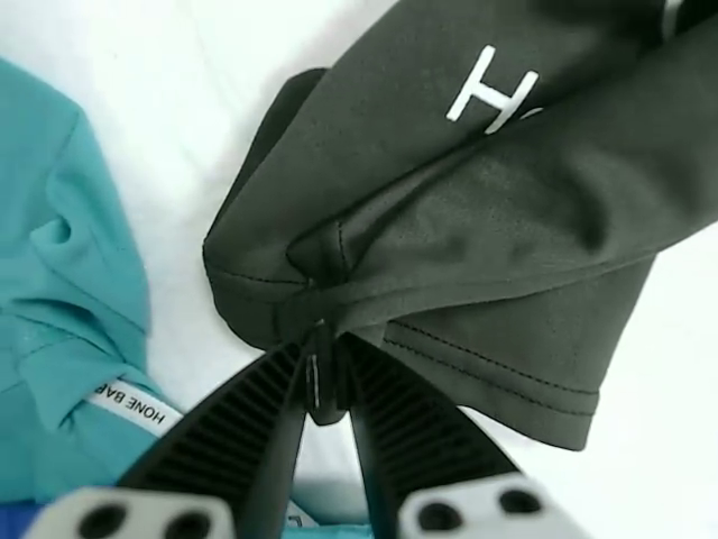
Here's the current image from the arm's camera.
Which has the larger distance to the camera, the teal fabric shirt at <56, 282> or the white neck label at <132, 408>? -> the white neck label
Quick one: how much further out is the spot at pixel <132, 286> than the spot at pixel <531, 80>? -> 2.6 centimetres
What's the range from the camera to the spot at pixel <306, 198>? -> 13.6 centimetres
